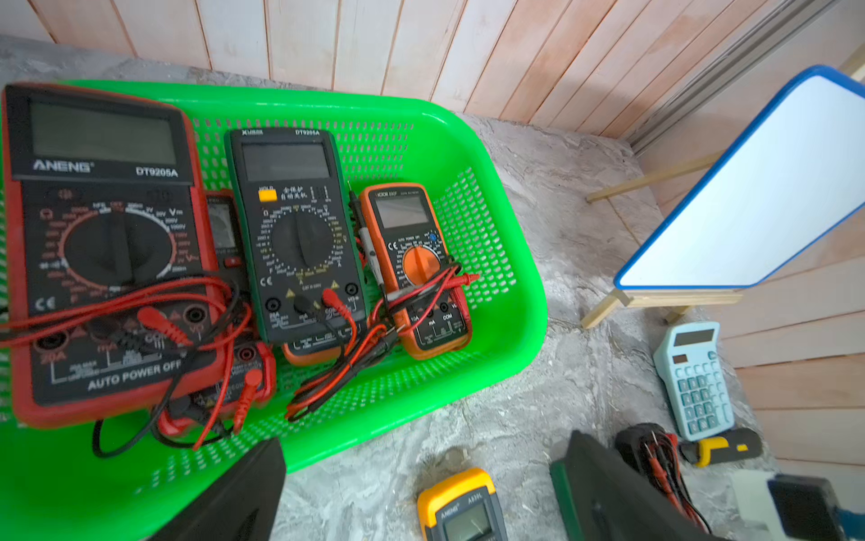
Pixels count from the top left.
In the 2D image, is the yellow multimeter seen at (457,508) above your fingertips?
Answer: No.
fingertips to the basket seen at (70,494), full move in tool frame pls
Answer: Go 7.0 inches to the left, 2.8 inches down and 1.0 inches forward.
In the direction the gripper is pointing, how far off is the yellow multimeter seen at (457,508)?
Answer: About 3.3 inches.
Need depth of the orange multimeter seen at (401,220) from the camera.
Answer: Depth: 12.2 inches.
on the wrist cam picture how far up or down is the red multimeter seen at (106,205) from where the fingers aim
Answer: A correction of 1.7 inches up.
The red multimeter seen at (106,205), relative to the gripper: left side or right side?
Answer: Left, as far as I can tell.
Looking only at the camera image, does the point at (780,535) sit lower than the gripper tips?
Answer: Yes.
